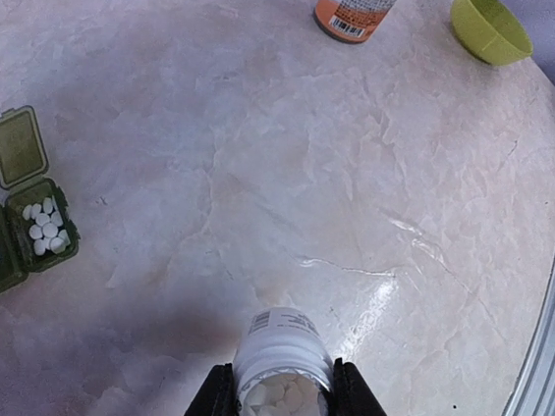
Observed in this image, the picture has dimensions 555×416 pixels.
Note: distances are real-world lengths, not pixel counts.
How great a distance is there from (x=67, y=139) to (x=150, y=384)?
13.7 cm

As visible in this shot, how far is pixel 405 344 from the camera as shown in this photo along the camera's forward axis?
0.615 feet

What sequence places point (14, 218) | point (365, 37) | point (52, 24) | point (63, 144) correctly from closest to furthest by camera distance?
point (14, 218), point (63, 144), point (52, 24), point (365, 37)

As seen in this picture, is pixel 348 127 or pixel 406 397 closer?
pixel 406 397

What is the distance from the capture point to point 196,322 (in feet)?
0.524

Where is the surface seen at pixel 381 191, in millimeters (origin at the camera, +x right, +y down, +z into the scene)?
(67, -10, 217)

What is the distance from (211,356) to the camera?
0.156 meters

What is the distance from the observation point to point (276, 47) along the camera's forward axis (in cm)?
23.3

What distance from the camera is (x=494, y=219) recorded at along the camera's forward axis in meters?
0.245

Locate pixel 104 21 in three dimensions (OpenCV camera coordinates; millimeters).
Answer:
(-122, -132, 200)

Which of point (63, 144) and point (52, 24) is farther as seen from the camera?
point (52, 24)

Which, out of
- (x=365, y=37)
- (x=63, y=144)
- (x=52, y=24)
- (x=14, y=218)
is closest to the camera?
(x=14, y=218)

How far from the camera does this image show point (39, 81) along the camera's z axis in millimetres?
173

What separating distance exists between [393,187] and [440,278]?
0.225ft

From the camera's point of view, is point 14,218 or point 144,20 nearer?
point 14,218

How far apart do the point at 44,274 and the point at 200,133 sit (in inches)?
4.54

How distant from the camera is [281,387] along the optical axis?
0.259 feet

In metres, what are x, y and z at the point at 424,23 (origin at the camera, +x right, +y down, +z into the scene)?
(0.158, -0.199, 0.313)

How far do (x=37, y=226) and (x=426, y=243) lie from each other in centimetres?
22.9

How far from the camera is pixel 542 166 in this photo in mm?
301

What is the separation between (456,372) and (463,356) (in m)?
0.012

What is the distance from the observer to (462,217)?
0.766ft
